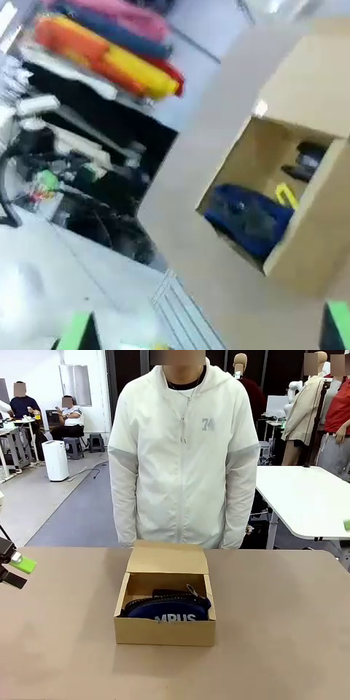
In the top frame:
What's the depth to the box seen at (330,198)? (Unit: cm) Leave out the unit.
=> 44.8
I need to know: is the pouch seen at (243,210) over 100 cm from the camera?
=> No
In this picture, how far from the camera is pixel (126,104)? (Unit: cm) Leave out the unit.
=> 209.1
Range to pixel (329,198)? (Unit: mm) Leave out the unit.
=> 447
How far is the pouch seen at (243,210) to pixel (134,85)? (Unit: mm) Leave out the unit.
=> 1636
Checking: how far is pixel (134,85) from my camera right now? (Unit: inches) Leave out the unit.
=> 79.7
